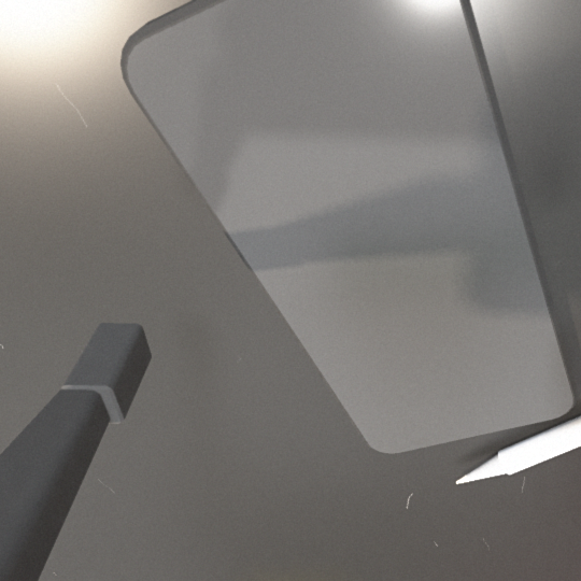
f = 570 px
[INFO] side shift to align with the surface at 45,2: Left 7 centimetres
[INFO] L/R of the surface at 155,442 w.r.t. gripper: Left
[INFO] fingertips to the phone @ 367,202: 4 centimetres
